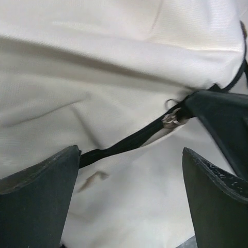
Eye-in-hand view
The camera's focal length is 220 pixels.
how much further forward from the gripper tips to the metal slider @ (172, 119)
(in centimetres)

2.3

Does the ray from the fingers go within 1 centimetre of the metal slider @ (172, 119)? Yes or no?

no

